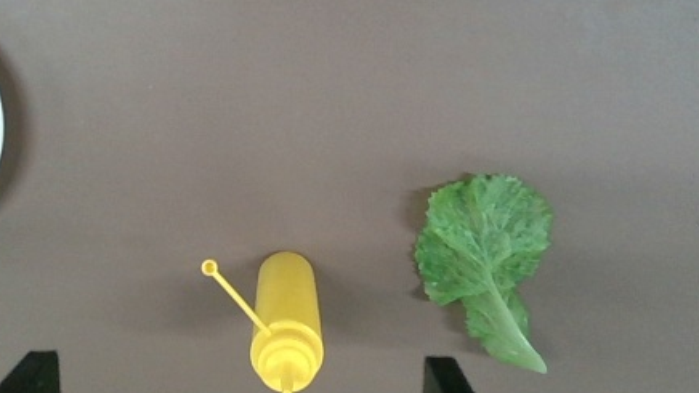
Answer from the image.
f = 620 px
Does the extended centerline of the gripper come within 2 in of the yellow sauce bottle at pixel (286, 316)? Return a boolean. false
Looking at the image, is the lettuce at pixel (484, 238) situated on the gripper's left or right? right
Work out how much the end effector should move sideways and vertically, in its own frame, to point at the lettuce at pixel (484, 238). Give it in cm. right 17.7 cm, down 5.9 cm
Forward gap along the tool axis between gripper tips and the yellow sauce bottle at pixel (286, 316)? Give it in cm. 23.9 cm
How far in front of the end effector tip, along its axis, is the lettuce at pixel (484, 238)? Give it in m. 0.343 m
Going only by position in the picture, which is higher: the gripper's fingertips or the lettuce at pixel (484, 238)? the lettuce at pixel (484, 238)
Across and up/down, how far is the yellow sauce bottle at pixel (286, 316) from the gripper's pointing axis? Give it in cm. right 1.2 cm, down 8.3 cm
